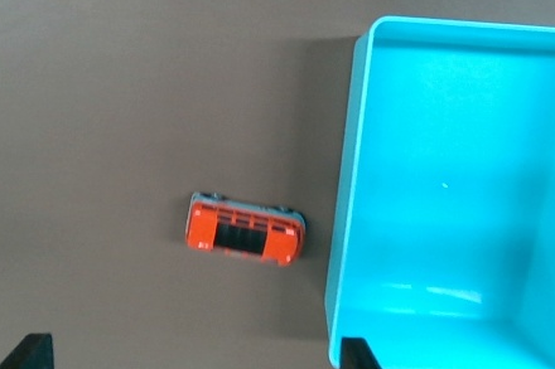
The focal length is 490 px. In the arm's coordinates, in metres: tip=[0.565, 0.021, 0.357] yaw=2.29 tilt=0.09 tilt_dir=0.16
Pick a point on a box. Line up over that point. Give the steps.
Box: at (487, 171)
Spot straight below the gripper: (236, 162)
Gap right in the image ≈ 0.263 m
Gap up in the image ≈ -0.011 m
Image right, in the arm's axes = (cos(yaw), sin(yaw)) = (cos(2.29), sin(2.29)) = (-0.659, 0.752)
Image up, in the arm's axes = (-sin(yaw), cos(yaw)) = (-0.752, -0.659)
Move = gap right · image right + gap up · image up = 0.263 · (-0.659, 0.752) + (-0.011) · (-0.752, -0.659) = (-0.165, 0.205) m
New position = tip + move = (0.565, 0.021) + (-0.165, 0.205) = (0.400, 0.226) m
Distance to move = √((-0.165)² + 0.205²) = 0.263 m
Lined up already (within 0.02 m)? 0.263 ≥ 0.02, so no
